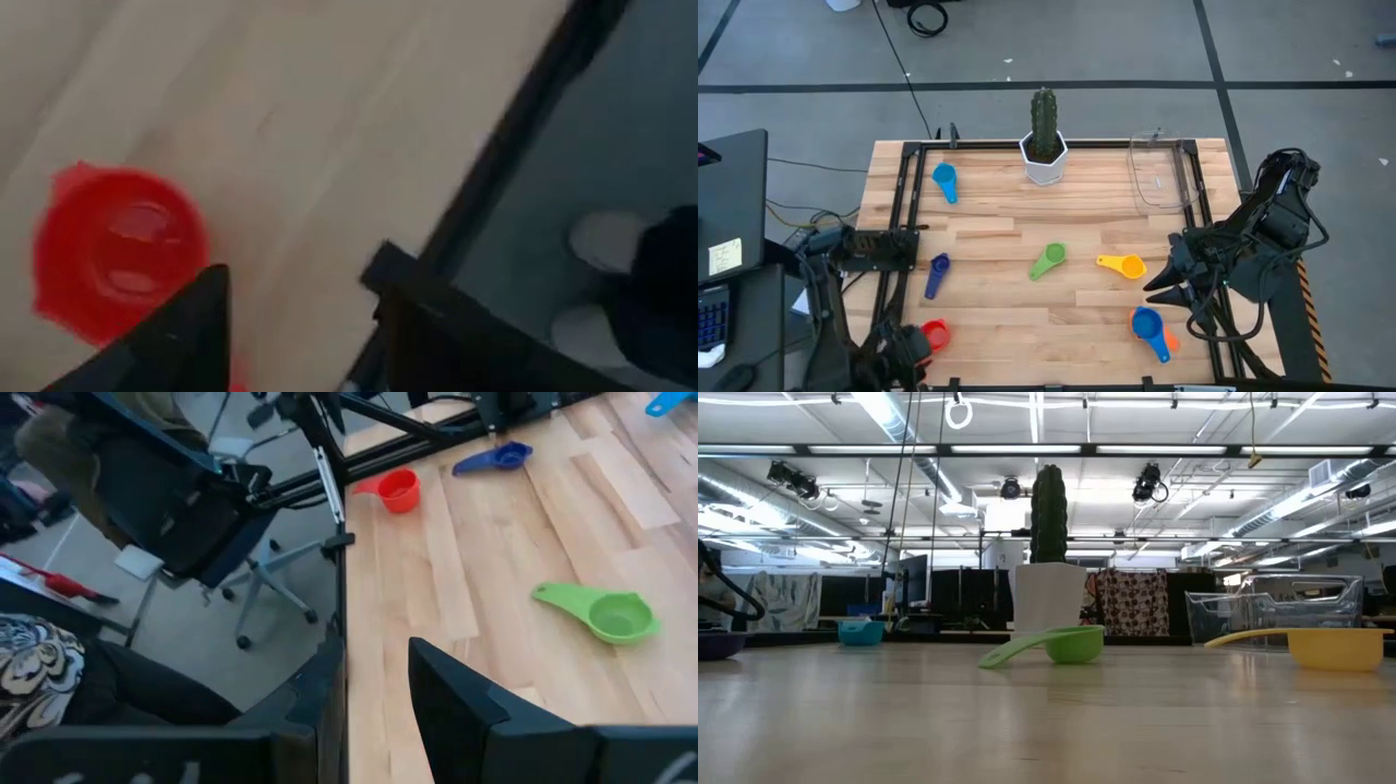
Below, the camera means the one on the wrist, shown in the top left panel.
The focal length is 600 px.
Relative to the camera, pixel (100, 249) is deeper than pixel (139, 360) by 21 cm.
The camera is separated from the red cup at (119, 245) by 28 cm.
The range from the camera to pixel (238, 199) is 30 cm.
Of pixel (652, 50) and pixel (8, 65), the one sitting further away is pixel (652, 50).
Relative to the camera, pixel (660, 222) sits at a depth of 120 cm.
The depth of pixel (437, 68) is 32 cm.
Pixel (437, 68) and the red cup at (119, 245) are 19 cm apart.
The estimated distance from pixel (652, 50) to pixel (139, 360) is 142 cm.
